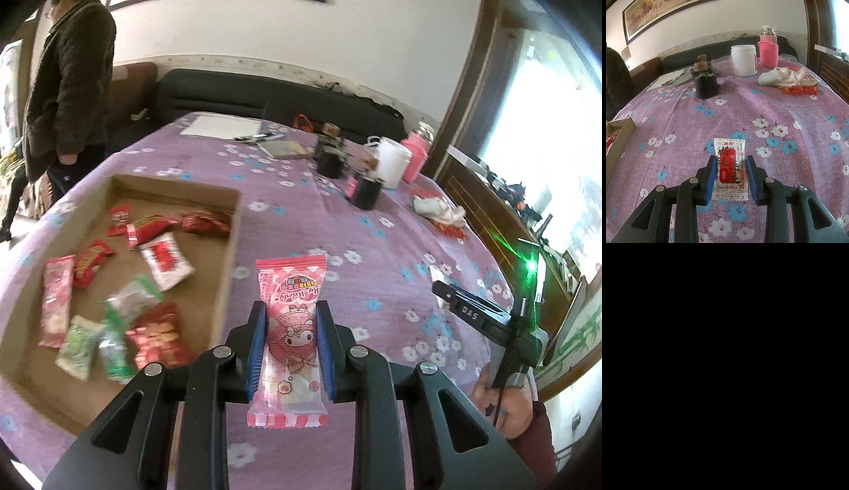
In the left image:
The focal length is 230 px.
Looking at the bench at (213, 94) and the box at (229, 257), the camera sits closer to the box.
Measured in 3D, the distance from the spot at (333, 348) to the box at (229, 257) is 14.7 cm.
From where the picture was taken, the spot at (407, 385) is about 6.1 cm away.
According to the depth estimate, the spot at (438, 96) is 127.8 cm from the camera.
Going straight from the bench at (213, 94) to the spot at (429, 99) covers 161.4 cm.
